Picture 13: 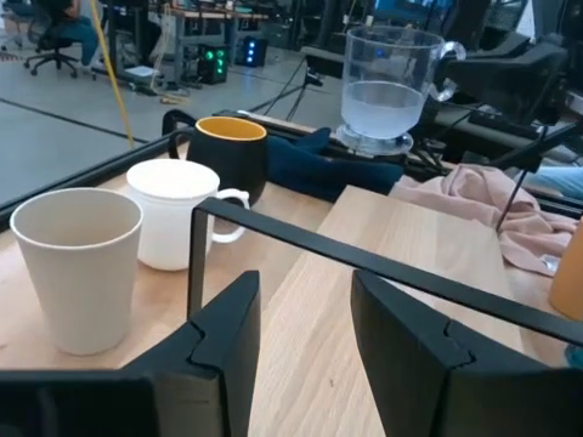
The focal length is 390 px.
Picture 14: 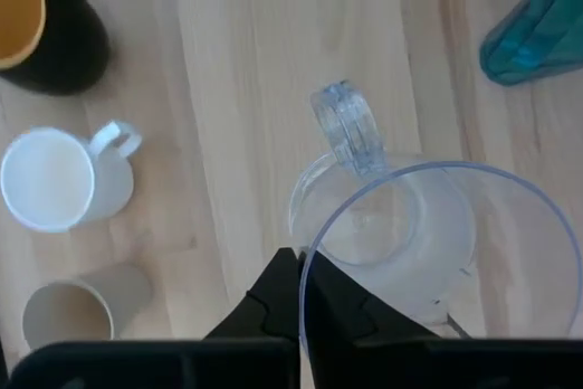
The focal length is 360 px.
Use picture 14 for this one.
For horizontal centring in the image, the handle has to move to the right.
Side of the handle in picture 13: right.
